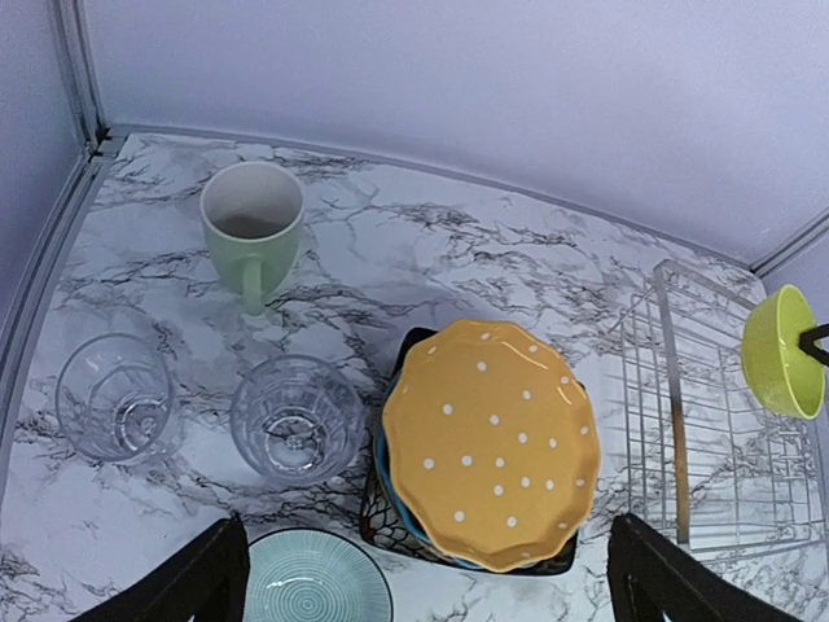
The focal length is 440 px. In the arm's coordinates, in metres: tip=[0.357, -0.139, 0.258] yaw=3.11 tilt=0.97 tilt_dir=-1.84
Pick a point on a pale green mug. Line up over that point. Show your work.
Pale green mug: pixel (251, 201)
Spot straight below the gripper: (330, 542)
Error right in the image ≈ -0.090 m
Error up in the image ≈ 0.251 m
Image right, in the arm's axes = (cos(yaw), sin(yaw)) = (cos(3.11), sin(3.11)) = (-1.000, 0.032)
Image up, in the arm's axes = (-sin(yaw), cos(yaw)) = (-0.032, -1.000)
Move = error right × image right + error up × image up = -0.090 × (-1.000, 0.032) + 0.251 × (-0.032, -1.000) = (0.082, -0.254) m
Goal = tip + move = (0.357, -0.139) + (0.082, -0.254) = (0.439, -0.393) m
Length of the move = √(0.082² + (-0.254)²) = 0.267 m
Lined up already (within 0.02 m)? 0.267 ≥ 0.02, so no
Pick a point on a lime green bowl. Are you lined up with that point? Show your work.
Lime green bowl: pixel (784, 376)
Spot straight below the gripper: (330, 542)
Error right in the image ≈ 0.293 m
Error up in the image ≈ 0.082 m
Image right, in the arm's axes = (cos(yaw), sin(yaw)) = (cos(3.11), sin(3.11)) = (-1.000, 0.032)
Image up, in the arm's axes = (-sin(yaw), cos(yaw)) = (-0.032, -1.000)
Move = error right × image right + error up × image up = 0.293 × (-1.000, 0.032) + 0.082 × (-0.032, -1.000) = (-0.296, -0.073) m
Goal = tip + move = (0.357, -0.139) + (-0.296, -0.073) = (0.061, -0.212) m
Length of the move = √((-0.296)² + (-0.073)²) = 0.305 m
Lined up (within 0.02 m)? 0.305 ≥ 0.02, so no
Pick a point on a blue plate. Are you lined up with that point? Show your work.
Blue plate: pixel (312, 575)
Spot straight below the gripper: (330, 542)
Error right in the image ≈ -0.008 m
Error up in the image ≈ -0.026 m
Image right, in the arm's axes = (cos(yaw), sin(yaw)) = (cos(3.11), sin(3.11)) = (-1.000, 0.032)
Image up, in the arm's axes = (-sin(yaw), cos(yaw)) = (-0.032, -1.000)
Move = error right × image right + error up × image up = -0.008 × (-1.000, 0.032) + (-0.026) × (-0.032, -1.000) = (0.009, 0.026) m
Goal = tip + move = (0.357, -0.139) + (0.009, 0.026) = (0.366, -0.113) m
Length of the move = √(0.009² + 0.026²) = 0.028 m
Lined up (within 0.02 m)? 0.028 ≥ 0.02, so no
